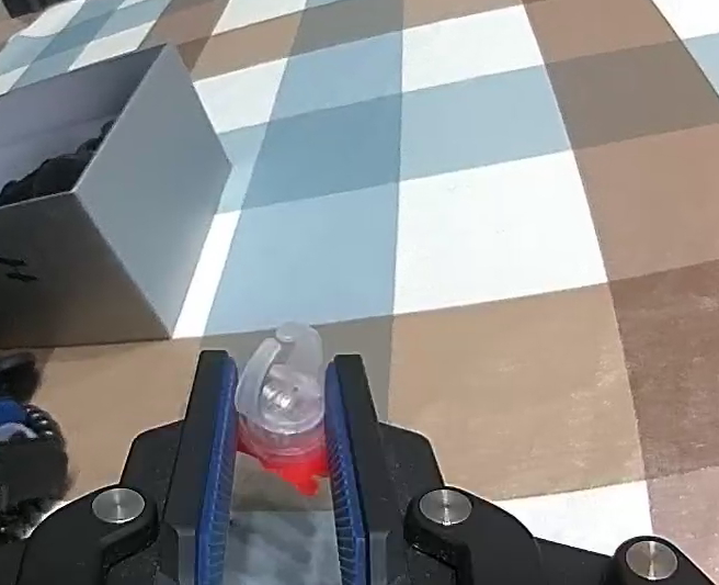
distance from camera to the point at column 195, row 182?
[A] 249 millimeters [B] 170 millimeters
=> A
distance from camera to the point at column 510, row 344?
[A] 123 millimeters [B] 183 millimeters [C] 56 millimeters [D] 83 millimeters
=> B
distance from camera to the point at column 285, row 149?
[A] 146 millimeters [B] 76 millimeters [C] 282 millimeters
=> C
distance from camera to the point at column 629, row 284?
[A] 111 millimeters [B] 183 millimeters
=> B
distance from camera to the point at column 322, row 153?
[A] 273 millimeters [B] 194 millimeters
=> A
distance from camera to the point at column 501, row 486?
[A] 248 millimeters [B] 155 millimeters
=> B
